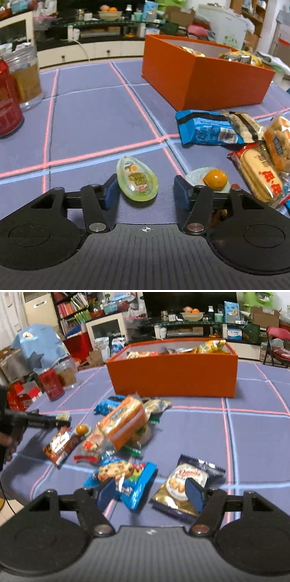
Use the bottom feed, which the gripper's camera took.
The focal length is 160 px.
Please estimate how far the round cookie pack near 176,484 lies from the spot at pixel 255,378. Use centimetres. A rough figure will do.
42
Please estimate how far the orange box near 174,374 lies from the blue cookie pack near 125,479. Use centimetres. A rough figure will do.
24
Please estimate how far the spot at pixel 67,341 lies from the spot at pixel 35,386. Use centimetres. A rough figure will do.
73
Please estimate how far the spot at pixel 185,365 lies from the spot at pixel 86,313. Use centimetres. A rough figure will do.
218
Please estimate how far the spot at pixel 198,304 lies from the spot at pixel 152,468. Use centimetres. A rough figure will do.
187
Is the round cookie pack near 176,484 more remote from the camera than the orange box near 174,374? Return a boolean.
false
